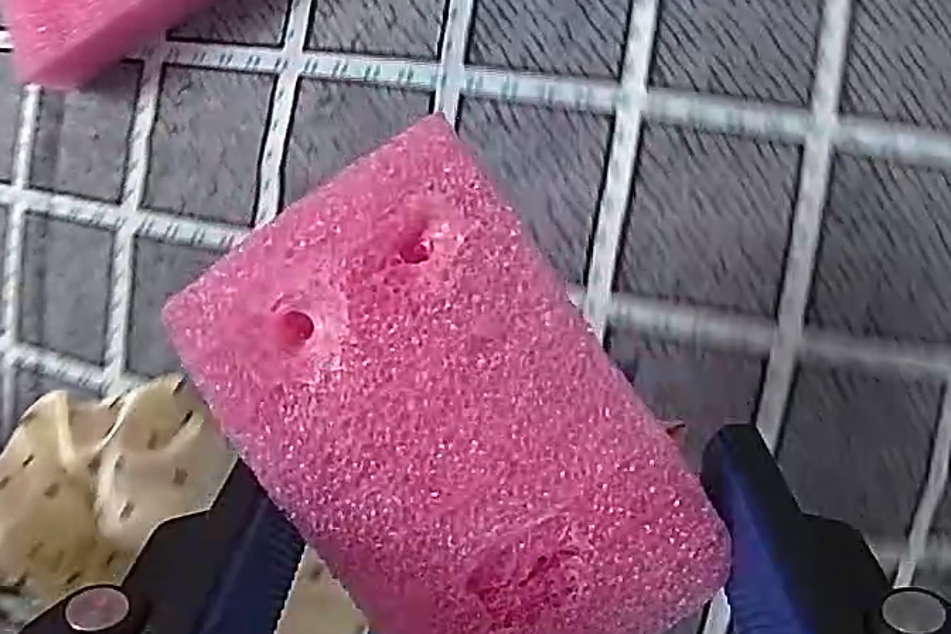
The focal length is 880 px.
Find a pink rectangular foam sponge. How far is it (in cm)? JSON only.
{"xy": [408, 377], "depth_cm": 10.3}
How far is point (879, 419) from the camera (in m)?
0.172
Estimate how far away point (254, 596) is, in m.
0.089
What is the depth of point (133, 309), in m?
0.214
